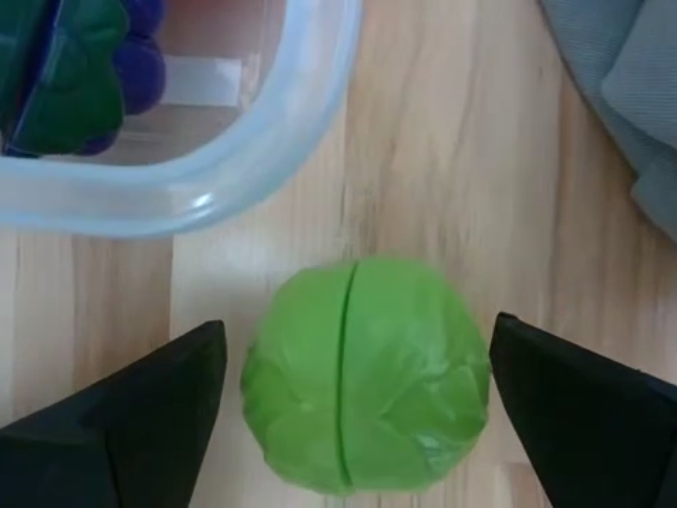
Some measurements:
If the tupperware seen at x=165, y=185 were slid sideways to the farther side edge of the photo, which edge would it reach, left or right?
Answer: right
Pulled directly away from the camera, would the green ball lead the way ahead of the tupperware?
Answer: yes
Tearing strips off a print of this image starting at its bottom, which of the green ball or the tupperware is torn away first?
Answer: the green ball
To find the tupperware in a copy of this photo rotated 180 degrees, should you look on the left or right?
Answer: right
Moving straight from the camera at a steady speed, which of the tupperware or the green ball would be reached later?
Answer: the green ball
